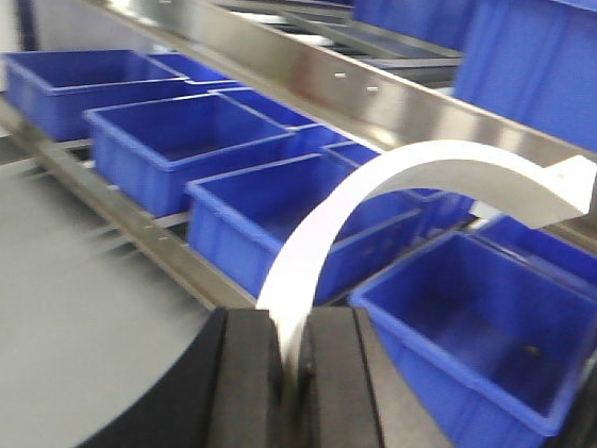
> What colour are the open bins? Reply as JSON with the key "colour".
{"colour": "blue"}
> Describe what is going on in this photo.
A dark gripper at the bottom of the view is holding a curved, pale strip-like object. Behind it, several open plastic bins are lined up between long metal rails or ledges. The background is slightly blurred.
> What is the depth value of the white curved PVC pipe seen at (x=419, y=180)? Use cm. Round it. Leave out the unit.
17
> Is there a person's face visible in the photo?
No, there isn't.
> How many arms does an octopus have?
Eight arms
